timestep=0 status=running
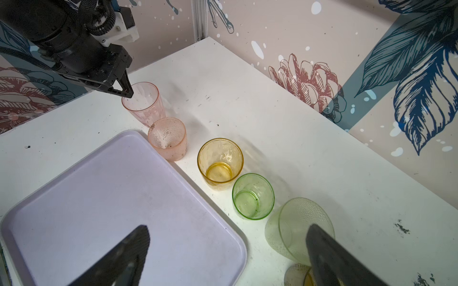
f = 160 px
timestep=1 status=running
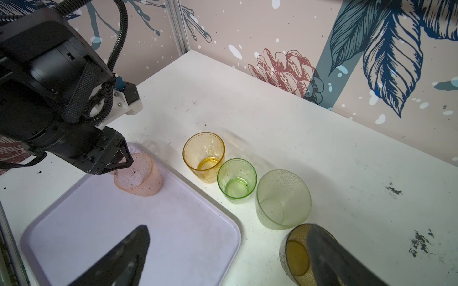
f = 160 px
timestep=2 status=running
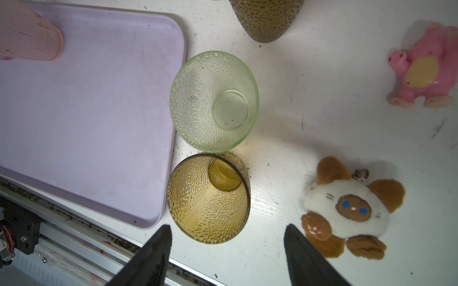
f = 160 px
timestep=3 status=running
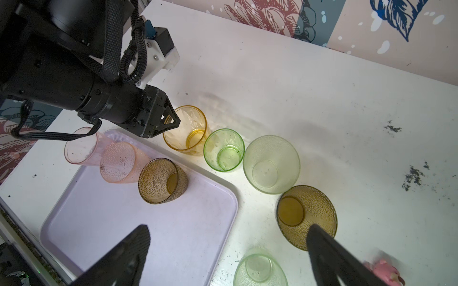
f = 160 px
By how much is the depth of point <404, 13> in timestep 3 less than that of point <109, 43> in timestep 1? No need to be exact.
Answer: 22 cm
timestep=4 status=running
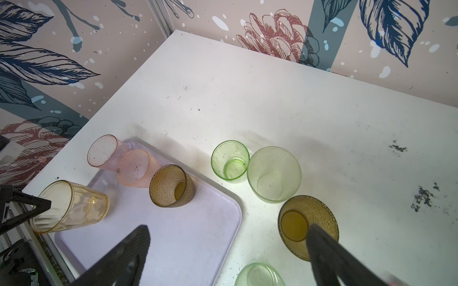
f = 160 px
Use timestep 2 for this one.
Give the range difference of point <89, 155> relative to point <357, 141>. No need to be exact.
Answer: Around 8 cm
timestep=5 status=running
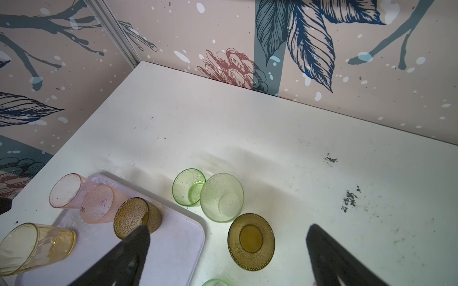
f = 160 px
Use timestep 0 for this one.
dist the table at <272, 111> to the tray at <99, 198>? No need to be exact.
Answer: Around 46 cm
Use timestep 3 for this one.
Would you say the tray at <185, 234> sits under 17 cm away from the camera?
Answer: No
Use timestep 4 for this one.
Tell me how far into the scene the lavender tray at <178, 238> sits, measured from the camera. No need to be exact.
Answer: Around 33 cm
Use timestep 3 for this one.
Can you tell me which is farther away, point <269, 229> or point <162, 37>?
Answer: Point <269, 229>
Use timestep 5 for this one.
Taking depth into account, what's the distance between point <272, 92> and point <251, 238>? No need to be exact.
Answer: Around 40 cm
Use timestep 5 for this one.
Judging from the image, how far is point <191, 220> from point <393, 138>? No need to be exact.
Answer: Around 53 cm
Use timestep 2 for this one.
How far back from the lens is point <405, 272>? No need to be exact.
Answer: Around 18 cm
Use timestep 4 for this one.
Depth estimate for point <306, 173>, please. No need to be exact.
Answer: Around 34 cm
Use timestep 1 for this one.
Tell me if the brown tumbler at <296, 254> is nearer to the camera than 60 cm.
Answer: Yes
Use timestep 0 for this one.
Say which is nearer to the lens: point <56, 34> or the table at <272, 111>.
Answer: Point <56, 34>
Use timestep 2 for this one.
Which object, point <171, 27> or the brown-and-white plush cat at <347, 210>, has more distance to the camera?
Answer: Point <171, 27>
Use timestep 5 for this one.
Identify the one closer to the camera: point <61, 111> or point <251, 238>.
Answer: Point <251, 238>
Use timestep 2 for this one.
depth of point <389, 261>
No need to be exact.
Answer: Around 18 cm
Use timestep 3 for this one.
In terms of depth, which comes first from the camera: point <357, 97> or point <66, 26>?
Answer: Point <66, 26>
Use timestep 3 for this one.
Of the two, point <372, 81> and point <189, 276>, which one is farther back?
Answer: Point <372, 81>
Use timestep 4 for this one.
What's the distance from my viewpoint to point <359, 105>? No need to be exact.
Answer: Around 38 cm
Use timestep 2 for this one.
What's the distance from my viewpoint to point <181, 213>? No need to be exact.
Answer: Around 15 cm
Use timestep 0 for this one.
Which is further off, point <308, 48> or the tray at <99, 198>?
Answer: Point <308, 48>
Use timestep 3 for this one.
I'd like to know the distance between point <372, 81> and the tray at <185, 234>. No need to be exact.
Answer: Around 51 cm
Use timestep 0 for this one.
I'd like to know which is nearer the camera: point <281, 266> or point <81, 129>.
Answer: Point <281, 266>
